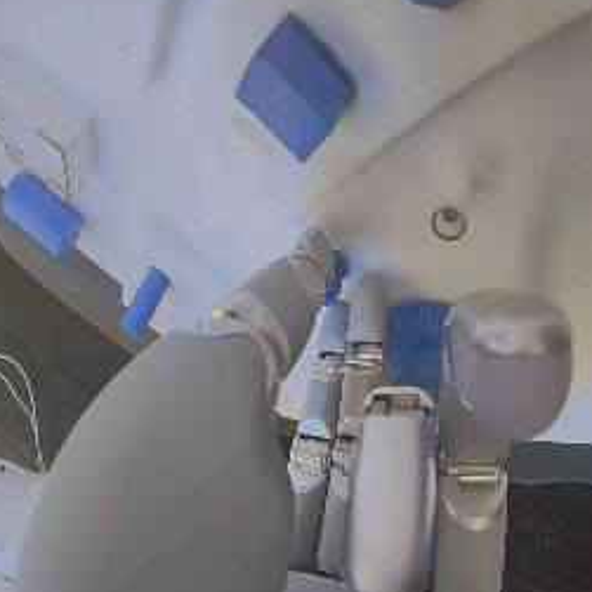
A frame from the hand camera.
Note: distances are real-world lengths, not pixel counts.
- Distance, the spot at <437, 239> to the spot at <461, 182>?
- 1.9 cm
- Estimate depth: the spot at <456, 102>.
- 7.3 cm
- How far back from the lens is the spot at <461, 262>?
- 10.1 cm
